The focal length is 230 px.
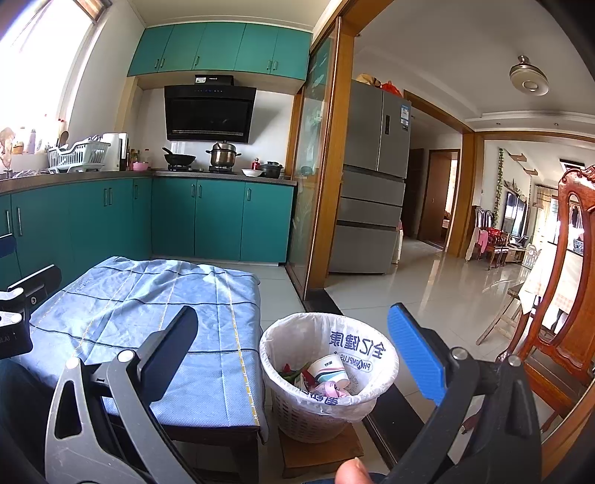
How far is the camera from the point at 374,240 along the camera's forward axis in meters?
2.064

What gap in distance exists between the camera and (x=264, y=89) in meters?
2.085

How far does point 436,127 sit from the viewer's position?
336.4 cm

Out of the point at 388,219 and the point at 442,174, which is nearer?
the point at 388,219

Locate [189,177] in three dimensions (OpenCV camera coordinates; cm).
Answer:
(-88.1, -53.3, 172.2)

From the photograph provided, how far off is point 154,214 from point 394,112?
93.56 inches

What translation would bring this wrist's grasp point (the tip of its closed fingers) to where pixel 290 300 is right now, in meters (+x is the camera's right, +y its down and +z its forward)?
(-0.030, 0.368, 1.422)

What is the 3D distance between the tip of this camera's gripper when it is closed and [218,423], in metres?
0.235

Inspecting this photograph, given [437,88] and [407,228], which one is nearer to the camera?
[437,88]

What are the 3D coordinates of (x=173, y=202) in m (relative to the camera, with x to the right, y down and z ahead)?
(-1.033, -0.334, 1.739)

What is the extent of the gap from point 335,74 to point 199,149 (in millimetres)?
1542

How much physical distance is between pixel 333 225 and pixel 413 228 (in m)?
3.625

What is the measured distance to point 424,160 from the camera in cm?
412.3

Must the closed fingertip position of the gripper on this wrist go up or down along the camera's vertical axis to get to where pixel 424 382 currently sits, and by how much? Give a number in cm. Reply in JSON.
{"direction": "down", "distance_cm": 2.3}

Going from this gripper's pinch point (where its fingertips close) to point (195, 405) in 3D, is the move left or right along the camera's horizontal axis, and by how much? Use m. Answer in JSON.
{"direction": "left", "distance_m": 0.136}

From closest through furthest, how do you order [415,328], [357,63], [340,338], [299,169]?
[415,328] < [340,338] < [299,169] < [357,63]

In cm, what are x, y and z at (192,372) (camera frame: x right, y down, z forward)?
(-15.9, 20.4, 28.8)

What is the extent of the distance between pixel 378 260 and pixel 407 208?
313.0cm

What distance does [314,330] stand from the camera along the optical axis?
0.542 metres

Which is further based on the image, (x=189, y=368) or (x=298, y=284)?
(x=298, y=284)

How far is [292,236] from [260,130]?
120.8 centimetres

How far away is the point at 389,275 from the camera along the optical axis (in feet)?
7.386

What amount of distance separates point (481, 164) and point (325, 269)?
3.801 meters

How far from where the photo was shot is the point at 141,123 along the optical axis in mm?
1847

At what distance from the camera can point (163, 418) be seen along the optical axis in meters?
0.193

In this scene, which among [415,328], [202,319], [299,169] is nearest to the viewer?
[415,328]

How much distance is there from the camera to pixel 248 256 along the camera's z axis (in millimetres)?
2027
